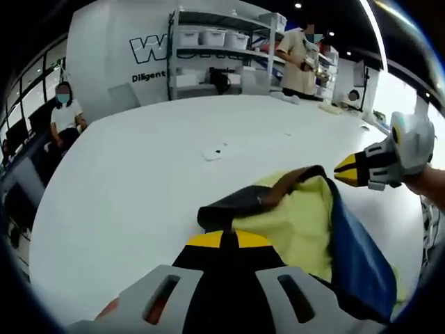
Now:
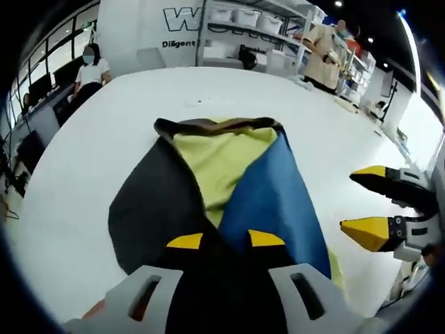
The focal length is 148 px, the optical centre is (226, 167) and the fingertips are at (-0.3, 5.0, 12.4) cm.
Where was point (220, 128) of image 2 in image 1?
[280, 196]
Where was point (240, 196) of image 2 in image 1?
[345, 265]
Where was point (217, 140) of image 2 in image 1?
[280, 210]
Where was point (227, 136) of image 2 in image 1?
[284, 199]
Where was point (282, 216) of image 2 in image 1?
[369, 263]
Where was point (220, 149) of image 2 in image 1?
[289, 223]
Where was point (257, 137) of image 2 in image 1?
[309, 189]
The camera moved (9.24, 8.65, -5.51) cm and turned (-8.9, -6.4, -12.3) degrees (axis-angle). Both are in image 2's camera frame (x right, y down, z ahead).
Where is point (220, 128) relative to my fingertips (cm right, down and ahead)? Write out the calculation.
Match in image 1: (280, 196)
Lens distortion: small
Without the rotation = (280, 196) rotated by (8.9, 6.4, 12.3) degrees = (293, 186)
Shift in x = 293 - 220 = 73 px
Pixels from centre = 293 - 226 = 67 px
Depth = (focal length * move right - pixels from centre * move ahead) / shift = (148 * 9.24 - 67 * (-5.51)) / 73 = (1367.52 - (-369.17)) / 73 = 1736.69 / 73 = 23.8 cm
Right of the camera = (x - centre x) * depth / focal length = (220 - 226) * 23.8 / 148 = -1.0 cm
Down from the camera = (y - centre y) * depth / focal length = (128 - 167) * 23.8 / 148 = -6.3 cm
From the fingertips = (right, down, depth) - fingertips = (-1.0, -6.3, 23.8) - (-0.3, 5.0, 12.4) = (-0.7, -11.3, 11.4) cm
Between the fingers? no
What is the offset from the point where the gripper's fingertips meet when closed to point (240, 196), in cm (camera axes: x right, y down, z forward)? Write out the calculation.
Match in image 1: (345, 265)
Lens distortion: too large to triangulate
Depth by eye ~ 14.1 cm
Right of the camera ~ 1.4 cm
Down from the camera ~ 2.9 cm
From the fingertips = (right, down, depth) - fingertips = (1.4, 2.9, 14.1) - (-0.3, 5.0, 12.4) = (1.7, -2.1, 1.7) cm
Between the fingers? no
